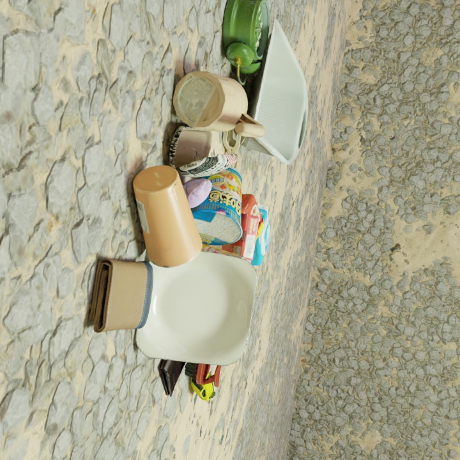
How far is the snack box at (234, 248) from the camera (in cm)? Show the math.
Edge pixels: (203, 245), (252, 257)
Actual size ≈ 8.9 cm
Apparent size = √((252 - 203)² + (257 - 245)²) = 50 px
Focal length ≈ 590 px
Distance = focal length · actual size / apparent size = 590 · 8.9 / 50 = 105.0 cm
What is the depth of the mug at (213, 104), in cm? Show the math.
Edge pixels: (175, 112), (263, 126)
Actual size ≈ 13.0 cm
Apparent size = √((263 - 175)² + (126 - 112)²) = 89 px
Distance = focal length · actual size / apparent size = 590 · 13.0 / 89 = 86.2 cm
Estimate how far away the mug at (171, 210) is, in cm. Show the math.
Edge pixels: (156, 165), (178, 265)
Actual size ≈ 13.5 cm
Apparent size = √((178 - 156)² + (265 - 165)²) = 102 px
Distance = focal length · actual size / apparent size = 590 · 13.5 / 102 = 78.1 cm
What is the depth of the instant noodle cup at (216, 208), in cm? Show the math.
Edge pixels: (219, 172), (219, 245)
Actual size ≈ 12.1 cm
Apparent size = 245 - 172 = 73 px
Distance = focal length · actual size / apparent size = 590 · 12.1 / 73 = 97.8 cm
